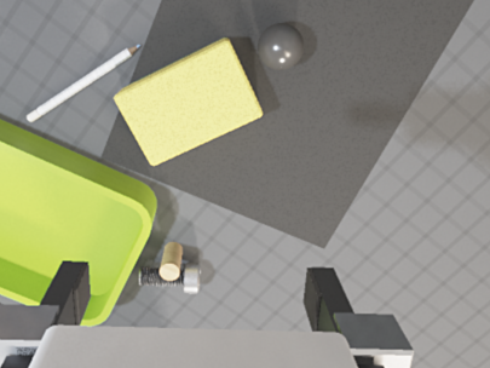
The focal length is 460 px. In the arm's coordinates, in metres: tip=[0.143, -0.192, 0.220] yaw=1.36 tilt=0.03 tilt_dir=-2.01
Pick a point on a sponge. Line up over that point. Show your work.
Sponge: at (189, 102)
Going straight down, the gripper lands at: (209, 112)
Error right in the image ≈ -0.017 m
Error up in the image ≈ 0.009 m
Image right, in the arm's axes = (cos(yaw), sin(yaw)) = (cos(1.36), sin(1.36)) = (0.209, 0.978)
Image up, in the arm's axes = (-sin(yaw), cos(yaw)) = (-0.978, 0.209)
Move = error right * image right + error up * image up = -0.017 * (0.209, 0.978) + 0.009 * (-0.978, 0.209) = (-0.012, -0.015) m
Target = tip + move = (0.143, -0.192) + (-0.012, -0.015) = (0.131, -0.207) m
Distance to move = sqrt((-0.012)^2 + (-0.015)^2) = 0.019 m
Lined up to begin with (within 0.02 m)? 0.019 < 0.02, so yes
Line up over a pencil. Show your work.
Pencil: at (82, 82)
Going straight down, the gripper lands at: (209, 112)
Error right in the image ≈ -0.119 m
Error up in the image ≈ 0.017 m
Image right, in the arm's axes = (cos(yaw), sin(yaw)) = (cos(1.36), sin(1.36)) = (0.209, 0.978)
Image up, in the arm's axes = (-sin(yaw), cos(yaw)) = (-0.978, 0.209)
Move = error right * image right + error up * image up = -0.119 * (0.209, 0.978) + 0.017 * (-0.978, 0.209) = (-0.041, -0.113) m
Target = tip + move = (0.143, -0.192) + (-0.041, -0.113) = (0.102, -0.305) m
Distance to move = sqrt((-0.041)^2 + (-0.113)^2) = 0.120 m
Lined up to begin with (within 0.02 m)? 0.120 >= 0.02, so no
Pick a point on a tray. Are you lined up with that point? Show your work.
Tray: at (19, 211)
Going straight down, the gripper lands at: (209, 112)
Error right in the image ≈ -0.195 m
Error up in the image ≈ -0.120 m
Image right, in the arm's axes = (cos(yaw), sin(yaw)) = (cos(1.36), sin(1.36)) = (0.209, 0.978)
Image up, in the arm's axes = (-sin(yaw), cos(yaw)) = (-0.978, 0.209)
Move = error right * image right + error up * image up = -0.195 * (0.209, 0.978) + (-0.120) * (-0.978, 0.209) = (0.077, -0.216) m
Target = tip + move = (0.143, -0.192) + (0.077, -0.216) = (0.220, -0.408) m
Distance to move = sqrt(0.077^2 + (-0.216)^2) = 0.229 m
Lined up (within 0.02 m)? 0.229 >= 0.02, so no
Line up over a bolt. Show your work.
Bolt: at (184, 279)
Going straight down, the gripper lands at: (209, 112)
Error right in the image ≈ -0.021 m
Error up in the image ≈ -0.181 m
Image right, in the arm's axes = (cos(yaw), sin(yaw)) = (cos(1.36), sin(1.36)) = (0.209, 0.978)
Image up, in the arm's axes = (-sin(yaw), cos(yaw)) = (-0.978, 0.209)
Move = error right * image right + error up * image up = -0.021 * (0.209, 0.978) + (-0.181) * (-0.978, 0.209) = (0.173, -0.058) m
Target = tip + move = (0.143, -0.192) + (0.173, -0.058) = (0.316, -0.250) m
Distance to move = sqrt(0.173^2 + (-0.058)^2) = 0.182 m
Lined up to begin with (within 0.02 m)? 0.182 >= 0.02, so no
